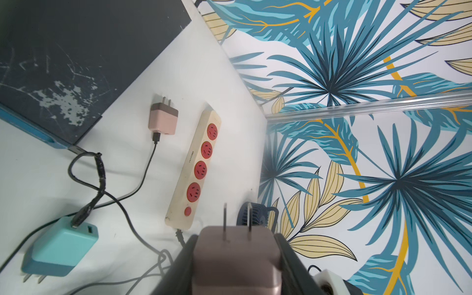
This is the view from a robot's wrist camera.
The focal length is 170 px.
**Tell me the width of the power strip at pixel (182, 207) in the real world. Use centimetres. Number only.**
5.1

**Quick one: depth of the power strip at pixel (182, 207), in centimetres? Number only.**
31.5

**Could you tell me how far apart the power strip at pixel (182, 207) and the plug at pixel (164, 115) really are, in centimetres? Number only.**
16.3

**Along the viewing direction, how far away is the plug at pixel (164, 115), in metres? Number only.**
0.286

